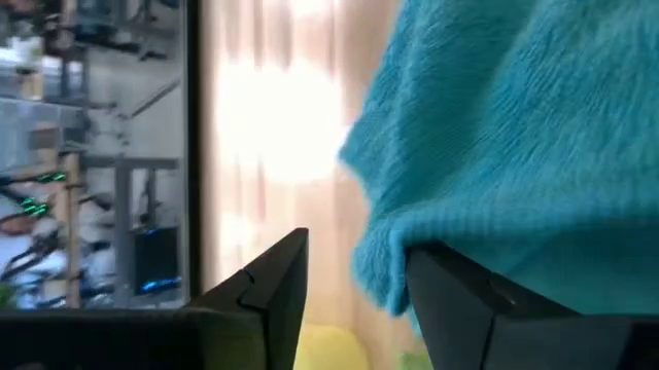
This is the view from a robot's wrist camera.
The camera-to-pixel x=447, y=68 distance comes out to one hundred twenty-one millimetres.
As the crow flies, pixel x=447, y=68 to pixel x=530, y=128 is thirty-six millimetres.
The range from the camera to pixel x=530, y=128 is one hundred seven millimetres.
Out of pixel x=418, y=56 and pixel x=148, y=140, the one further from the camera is pixel x=148, y=140.
